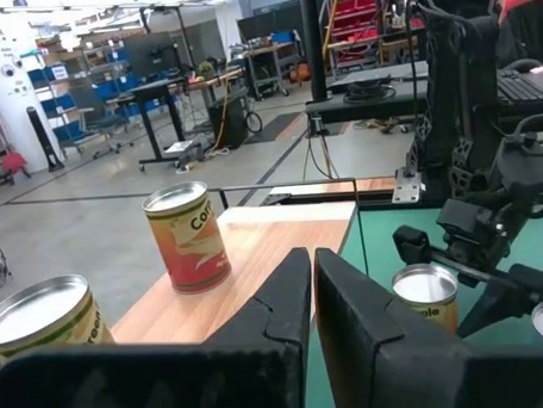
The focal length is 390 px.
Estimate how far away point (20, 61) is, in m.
4.990
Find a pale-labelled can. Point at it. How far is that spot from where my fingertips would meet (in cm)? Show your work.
Where the fingertips would meet: pixel (312, 264), depth ≈ 11.0 cm
Pale-labelled can: pixel (424, 284), depth ≈ 40.8 cm
Forward = object depth - fingertip depth = 40.8 - 11.0 = 29.8 cm
Right of the fingertips ≈ 14.7 cm
Down from the fingertips ≈ 7.4 cm
Straight-line distance = √(forward² + right² + down²) = √(29.8² + 14.7² + 7.4²) = 34.0 cm
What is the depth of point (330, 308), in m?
0.082
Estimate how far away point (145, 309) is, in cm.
38.7
